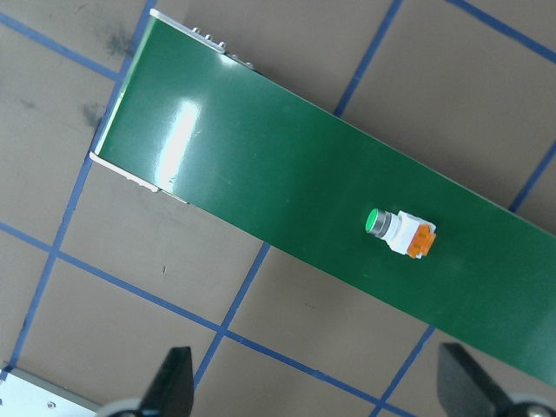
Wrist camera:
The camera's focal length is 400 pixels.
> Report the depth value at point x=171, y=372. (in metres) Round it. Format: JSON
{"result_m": 0.12}
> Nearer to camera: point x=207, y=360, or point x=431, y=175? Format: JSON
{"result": "point x=431, y=175"}
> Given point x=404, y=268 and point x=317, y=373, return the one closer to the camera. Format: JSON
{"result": "point x=404, y=268"}
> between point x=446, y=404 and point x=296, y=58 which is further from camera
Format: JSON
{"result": "point x=296, y=58"}
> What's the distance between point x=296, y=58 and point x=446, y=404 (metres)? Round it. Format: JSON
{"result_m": 0.39}
